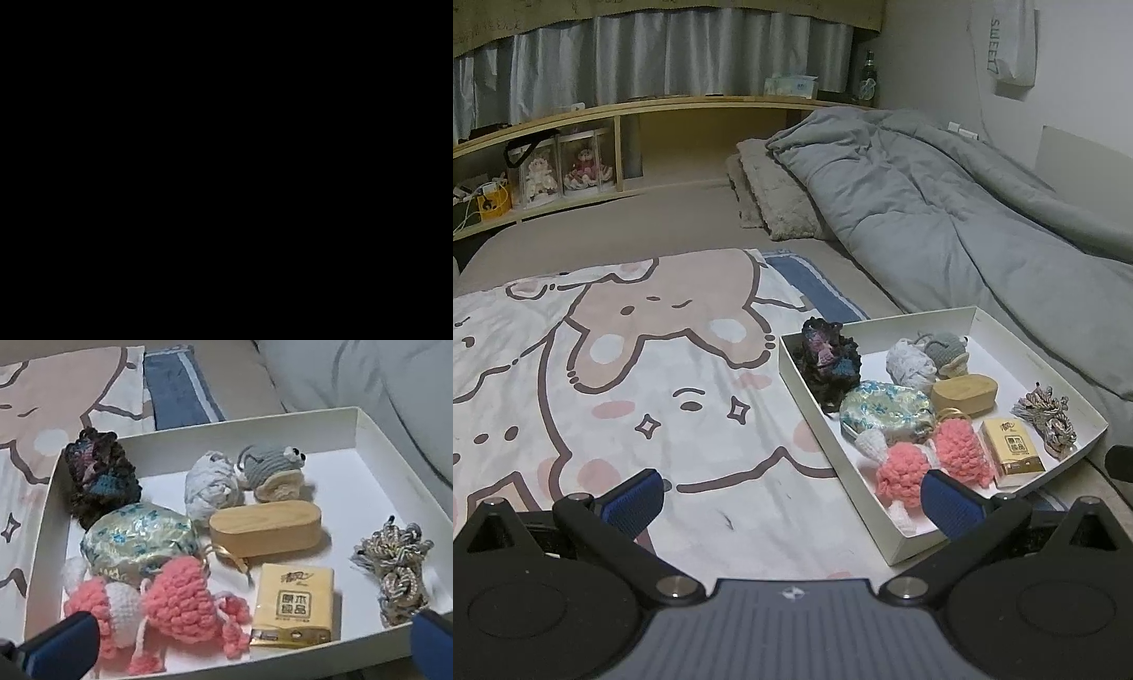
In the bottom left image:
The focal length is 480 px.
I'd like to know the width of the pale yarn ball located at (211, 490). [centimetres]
5.5 cm
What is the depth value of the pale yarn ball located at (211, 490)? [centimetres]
40.6 cm
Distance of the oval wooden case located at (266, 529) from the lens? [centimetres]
37.6 cm
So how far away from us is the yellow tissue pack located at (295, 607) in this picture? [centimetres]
32.2 cm
